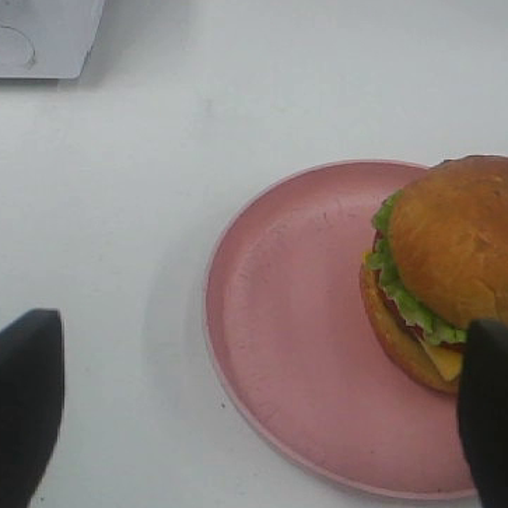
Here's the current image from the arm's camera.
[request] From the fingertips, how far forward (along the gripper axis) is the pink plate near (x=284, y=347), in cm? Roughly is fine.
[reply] The pink plate near (x=284, y=347) is 22 centimeters ahead.
